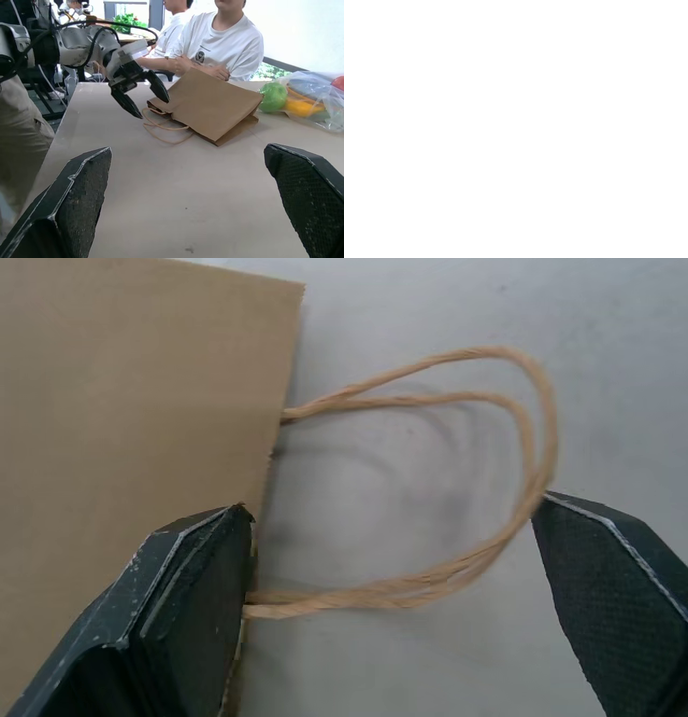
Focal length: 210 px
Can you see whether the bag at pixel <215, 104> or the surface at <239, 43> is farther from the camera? The surface at <239, 43> is deeper.
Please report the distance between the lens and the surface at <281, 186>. About 91mm.
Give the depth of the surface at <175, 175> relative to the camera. About 294mm from the camera.
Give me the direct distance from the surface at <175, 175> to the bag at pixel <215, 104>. Roughly 210mm in a straight line.
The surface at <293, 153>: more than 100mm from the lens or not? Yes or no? No
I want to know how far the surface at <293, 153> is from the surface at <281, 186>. Close to 18mm.
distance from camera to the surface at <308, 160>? Roughly 74mm.
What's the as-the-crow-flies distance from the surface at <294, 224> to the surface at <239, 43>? I get 937mm.
